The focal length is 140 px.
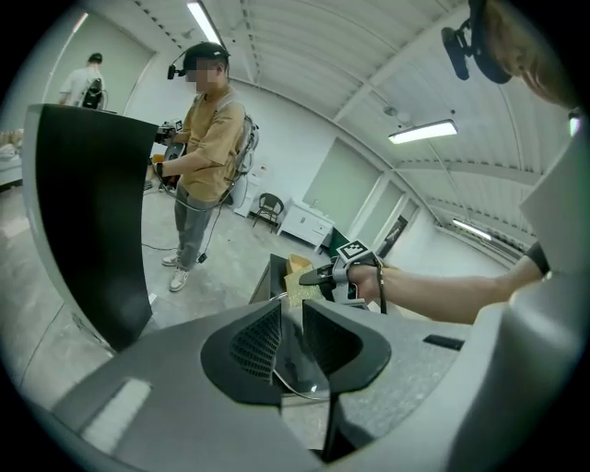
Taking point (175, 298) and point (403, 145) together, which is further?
point (403, 145)

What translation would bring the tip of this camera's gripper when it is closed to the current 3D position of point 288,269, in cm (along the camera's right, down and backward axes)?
(-2.5, 9.4, -41.8)

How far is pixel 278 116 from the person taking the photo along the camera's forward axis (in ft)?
8.075

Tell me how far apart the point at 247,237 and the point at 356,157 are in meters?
3.039

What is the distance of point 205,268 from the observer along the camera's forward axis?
4.029 ft

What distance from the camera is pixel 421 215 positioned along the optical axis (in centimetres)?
349.5

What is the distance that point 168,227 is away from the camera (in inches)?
54.55

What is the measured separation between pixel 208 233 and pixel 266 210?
1.329m

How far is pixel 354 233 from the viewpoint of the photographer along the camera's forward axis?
3560 mm

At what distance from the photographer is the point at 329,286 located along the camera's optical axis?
1.034 feet

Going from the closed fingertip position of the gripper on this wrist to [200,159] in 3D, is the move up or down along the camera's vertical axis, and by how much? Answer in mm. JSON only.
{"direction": "up", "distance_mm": 411}

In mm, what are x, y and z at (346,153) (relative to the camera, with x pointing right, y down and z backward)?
(1257, -1836, -2888)

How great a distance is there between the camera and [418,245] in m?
3.702

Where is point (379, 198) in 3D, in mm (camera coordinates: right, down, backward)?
(2312, -883, -3302)

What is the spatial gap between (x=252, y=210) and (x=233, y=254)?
1678mm

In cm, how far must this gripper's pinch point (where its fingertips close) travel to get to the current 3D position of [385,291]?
21.5

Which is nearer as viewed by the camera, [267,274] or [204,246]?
[267,274]

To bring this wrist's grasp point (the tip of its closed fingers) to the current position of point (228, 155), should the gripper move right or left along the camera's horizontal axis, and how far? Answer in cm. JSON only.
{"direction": "left", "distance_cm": 39.5}

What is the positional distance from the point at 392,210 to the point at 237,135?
425.8 centimetres

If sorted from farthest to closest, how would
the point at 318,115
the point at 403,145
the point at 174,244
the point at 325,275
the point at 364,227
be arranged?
the point at 364,227, the point at 318,115, the point at 403,145, the point at 174,244, the point at 325,275

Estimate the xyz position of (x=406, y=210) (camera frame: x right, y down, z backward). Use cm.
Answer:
(345.8, -64.4, -352.4)

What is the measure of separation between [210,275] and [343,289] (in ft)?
4.346

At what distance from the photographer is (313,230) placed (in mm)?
2960

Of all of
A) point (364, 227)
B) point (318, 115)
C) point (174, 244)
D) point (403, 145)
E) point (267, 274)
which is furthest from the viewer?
point (364, 227)

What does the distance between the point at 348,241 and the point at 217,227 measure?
8.340 feet

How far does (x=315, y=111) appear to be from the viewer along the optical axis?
2.333m
